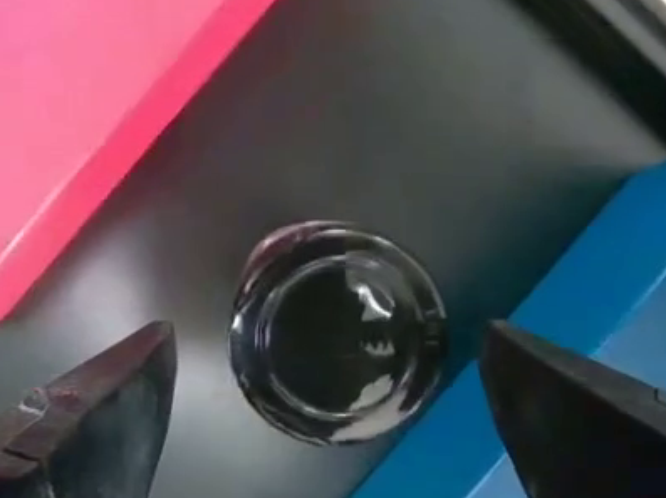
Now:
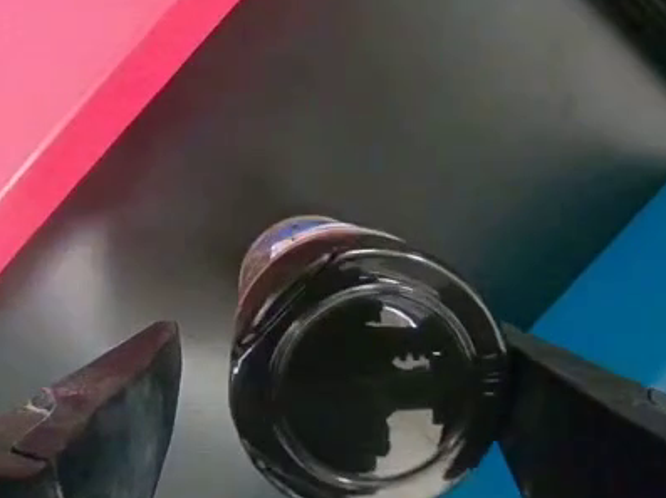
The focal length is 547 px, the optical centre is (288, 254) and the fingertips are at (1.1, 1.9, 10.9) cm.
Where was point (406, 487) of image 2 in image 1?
[372, 419]
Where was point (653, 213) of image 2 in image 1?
[609, 216]
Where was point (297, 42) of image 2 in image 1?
[297, 73]
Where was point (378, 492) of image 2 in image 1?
[351, 424]
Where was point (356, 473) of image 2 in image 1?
[334, 411]
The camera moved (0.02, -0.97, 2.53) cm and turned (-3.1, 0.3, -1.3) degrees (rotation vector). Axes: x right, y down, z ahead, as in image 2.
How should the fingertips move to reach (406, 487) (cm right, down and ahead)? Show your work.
Same point in image 1: (372, 419)
Lens distortion: small
With the camera's turn undone = (372, 419) rotated by (3.1, -0.3, 1.3) degrees = (364, 389)
Shift in y = 389 - 487 = -98 px
Pixels from centre = 389 - 254 = 135 px
Depth = (focal length · move down - pixels from centre · move ahead) / shift = (547 · (-0.97) - 135 · 2.53) / (-98) = (-530.59 - 341.55) / (-98) = -872.14 / (-98) = 8.9 cm
Right of the camera = (x - centre x) · depth / focal length = (406 - 288) · 8.9 / 547 = 1.9 cm
Down from the camera = (y - centre y) · depth / focal length = (487 - 254) · 8.9 / 547 = 3.8 cm
Offset = (right, down, depth) - fingertips = (1.9, 3.8, 8.9) - (1.1, 1.9, 10.9) = (0.8, 1.9, -2.0) cm
Is that point where the fingertips would close? maybe
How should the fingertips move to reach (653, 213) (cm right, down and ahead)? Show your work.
Same point in image 1: (609, 216)
Lens distortion: small
With the camera's turn undone = (609, 216) rotated by (3.1, -0.3, 1.3) degrees = (608, 194)
Shift in x = 608 - 653 = -45 px
Pixels from centre = 608 - 288 = 320 px
Depth = (focal length · move right - pixels from centre · move ahead) / shift = (547 · 0.02 - 320 · 2.53) / (-45) = (10.94 - 809.6) / (-45) = -798.66 / (-45) = 17.7 cm
Right of the camera = (x - centre x) · depth / focal length = (653 - 288) · 17.7 / 547 = 11.8 cm
Down from the camera = (y - centre y) · depth / focal length = (213 - 254) · 17.7 / 547 = -1.3 cm
Offset = (right, down, depth) - fingertips = (11.8, -1.3, 17.7) - (1.1, 1.9, 10.9) = (10.7, -3.2, 6.8) cm
Is that point where the fingertips would close? no
